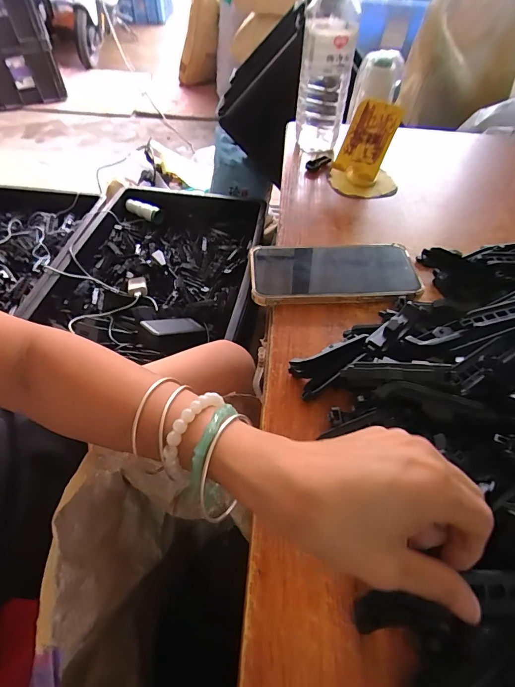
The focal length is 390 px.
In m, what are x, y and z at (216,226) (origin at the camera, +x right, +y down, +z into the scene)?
(-0.114, -0.322, 1.064)

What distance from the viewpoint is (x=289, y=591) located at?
0.223 meters

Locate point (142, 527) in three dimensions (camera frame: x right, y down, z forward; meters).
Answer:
(-0.111, 0.178, 0.373)

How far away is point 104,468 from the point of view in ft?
1.004

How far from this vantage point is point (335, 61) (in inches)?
20.21

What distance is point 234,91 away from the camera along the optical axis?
984 mm

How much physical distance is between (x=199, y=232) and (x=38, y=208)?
0.455 metres

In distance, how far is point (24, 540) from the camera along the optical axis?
318mm

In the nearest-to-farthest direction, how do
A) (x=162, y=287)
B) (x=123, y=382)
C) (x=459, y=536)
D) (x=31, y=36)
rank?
(x=459, y=536) < (x=123, y=382) < (x=162, y=287) < (x=31, y=36)

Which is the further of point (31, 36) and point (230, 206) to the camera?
point (31, 36)

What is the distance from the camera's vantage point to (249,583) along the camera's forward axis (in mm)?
226

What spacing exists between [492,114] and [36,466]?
1.363 meters

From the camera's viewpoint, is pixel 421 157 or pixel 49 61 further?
pixel 49 61

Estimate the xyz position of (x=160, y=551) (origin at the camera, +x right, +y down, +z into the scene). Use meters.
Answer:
(-0.097, 0.208, 0.386)

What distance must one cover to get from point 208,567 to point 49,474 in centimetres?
43.6

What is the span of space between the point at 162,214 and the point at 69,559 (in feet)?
3.046

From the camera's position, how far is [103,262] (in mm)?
934

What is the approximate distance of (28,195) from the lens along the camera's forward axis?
1.066m

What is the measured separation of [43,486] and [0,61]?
267.3 cm

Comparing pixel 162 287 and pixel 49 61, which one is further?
pixel 49 61

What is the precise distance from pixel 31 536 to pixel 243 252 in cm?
77.2

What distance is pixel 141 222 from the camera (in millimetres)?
1049

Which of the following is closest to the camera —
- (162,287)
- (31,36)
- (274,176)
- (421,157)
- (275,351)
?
(275,351)
